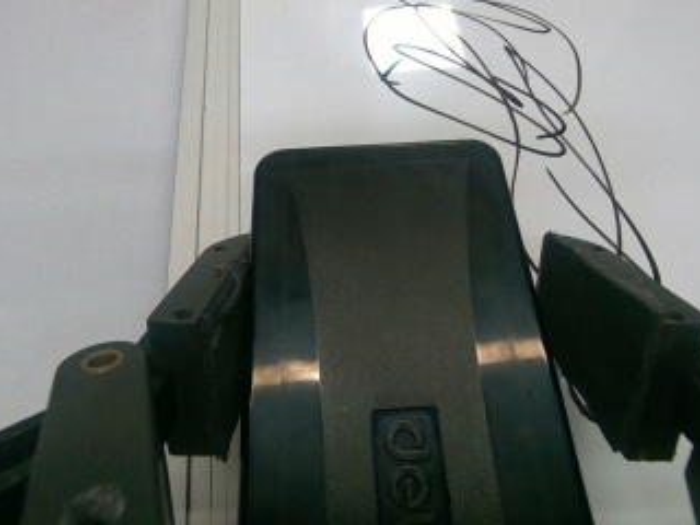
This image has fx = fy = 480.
What is the distance between the camera and the surface at (442, 357)? -> around 3.0in
What's the distance to the dark eraser at (392, 329) from the camera position? -> around 3.1in
What's the distance to the surface at (694, 261) from the camera position? -> around 4.8in
The surface at (22, 232) and the surface at (668, 484): which one is nearer to the camera? -> the surface at (668, 484)
Tell me if the surface at (471, 327) is beyond 1in from the camera. (yes/no) -> yes
how far away is the surface at (646, 305) from the camera in this shot -> around 2.7in
